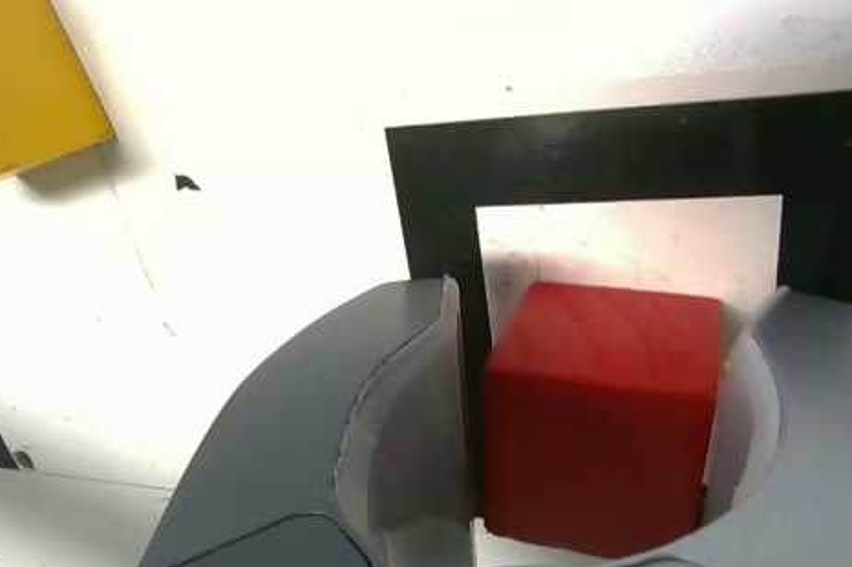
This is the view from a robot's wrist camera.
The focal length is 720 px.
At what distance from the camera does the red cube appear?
The scene depth at the red cube is 12.4 cm.
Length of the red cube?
The overall length of the red cube works out to 5.4 cm.
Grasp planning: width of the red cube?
A gripper closing on the red cube needs an opening of about 3.8 cm.
